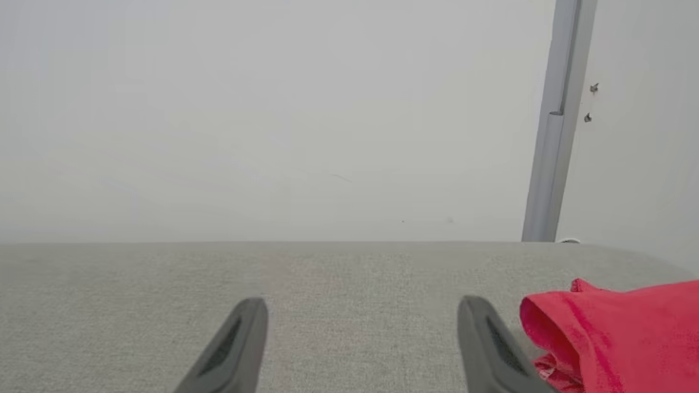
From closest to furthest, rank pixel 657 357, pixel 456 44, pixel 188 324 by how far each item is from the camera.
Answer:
1. pixel 657 357
2. pixel 188 324
3. pixel 456 44

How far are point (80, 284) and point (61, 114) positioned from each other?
1.035 feet

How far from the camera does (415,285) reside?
0.385m

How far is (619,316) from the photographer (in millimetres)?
264

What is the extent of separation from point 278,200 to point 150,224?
188 mm

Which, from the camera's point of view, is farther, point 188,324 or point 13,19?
point 13,19

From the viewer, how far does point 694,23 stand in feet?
1.981

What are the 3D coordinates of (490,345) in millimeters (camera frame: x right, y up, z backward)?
(26, -28, -86)

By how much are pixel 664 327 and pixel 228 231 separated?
540 millimetres

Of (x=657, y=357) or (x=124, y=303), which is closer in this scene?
(x=657, y=357)

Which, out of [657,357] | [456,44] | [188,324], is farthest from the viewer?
[456,44]

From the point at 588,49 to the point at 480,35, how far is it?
134 millimetres

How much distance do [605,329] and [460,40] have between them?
40.2cm

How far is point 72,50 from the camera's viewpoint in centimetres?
58.4

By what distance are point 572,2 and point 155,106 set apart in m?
0.514

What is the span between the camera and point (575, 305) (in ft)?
0.882

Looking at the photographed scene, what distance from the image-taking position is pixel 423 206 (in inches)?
25.48

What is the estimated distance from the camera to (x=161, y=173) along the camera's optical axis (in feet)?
2.104

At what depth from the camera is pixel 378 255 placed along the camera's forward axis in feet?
1.440

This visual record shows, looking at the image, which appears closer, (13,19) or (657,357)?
(657,357)

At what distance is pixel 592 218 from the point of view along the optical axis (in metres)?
0.717

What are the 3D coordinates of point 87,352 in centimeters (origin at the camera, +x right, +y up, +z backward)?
(-17.8, -10.6, -31.2)

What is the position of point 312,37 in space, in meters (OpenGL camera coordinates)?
(-0.044, 0.186, -0.571)
